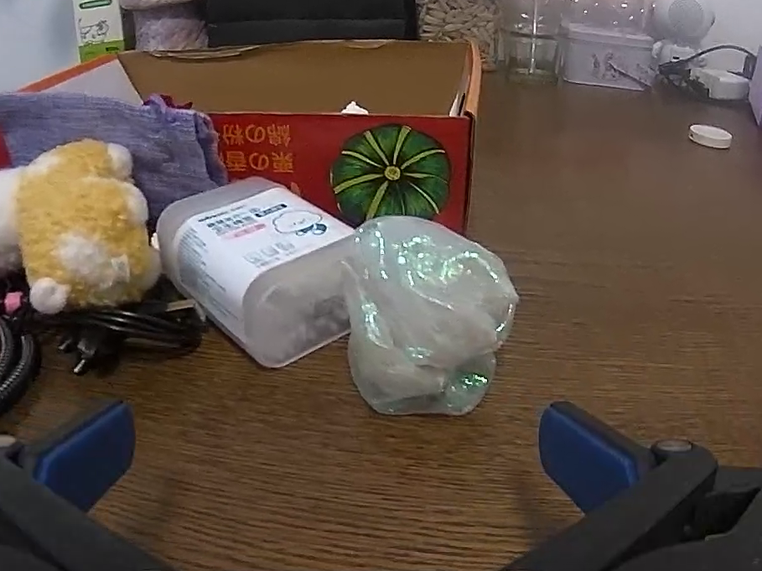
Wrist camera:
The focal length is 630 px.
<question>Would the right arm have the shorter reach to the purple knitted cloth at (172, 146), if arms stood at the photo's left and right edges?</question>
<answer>no</answer>
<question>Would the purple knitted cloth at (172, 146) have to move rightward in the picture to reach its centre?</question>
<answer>yes</answer>
